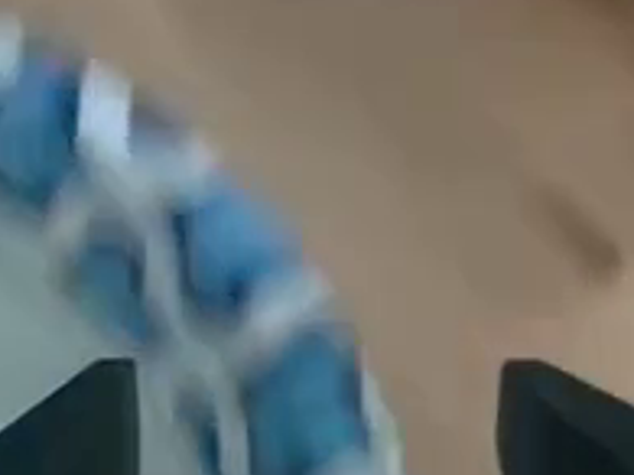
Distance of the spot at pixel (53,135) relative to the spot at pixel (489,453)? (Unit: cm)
Roughly 10.4 centimeters in a straight line.
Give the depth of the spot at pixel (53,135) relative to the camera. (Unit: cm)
That's 16.7 centimeters.
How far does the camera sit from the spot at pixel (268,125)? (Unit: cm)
Its depth is about 22.4 centimeters.
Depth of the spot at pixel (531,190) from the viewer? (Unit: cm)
It's 22.4 centimeters away.
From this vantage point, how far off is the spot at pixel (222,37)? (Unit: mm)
The camera is 228 millimeters from the spot at pixel (222,37).
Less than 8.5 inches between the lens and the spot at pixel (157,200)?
Yes
